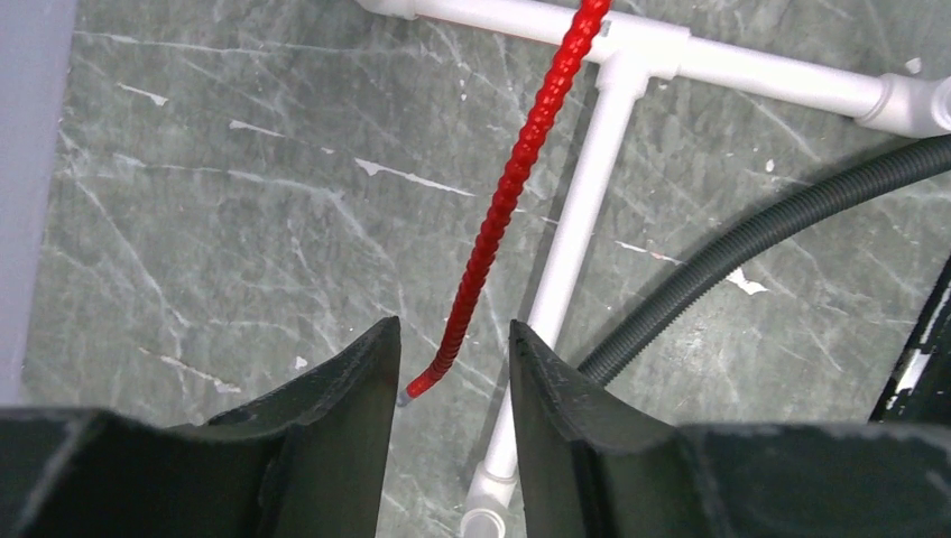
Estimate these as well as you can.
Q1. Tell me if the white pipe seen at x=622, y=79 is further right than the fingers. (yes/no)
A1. yes

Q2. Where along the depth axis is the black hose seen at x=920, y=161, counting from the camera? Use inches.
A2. 12.1 inches or so.

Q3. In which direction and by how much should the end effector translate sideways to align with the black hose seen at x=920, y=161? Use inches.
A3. It's 11.4 inches to the right.

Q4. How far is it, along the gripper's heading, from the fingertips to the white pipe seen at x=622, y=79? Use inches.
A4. Close to 8.8 inches.

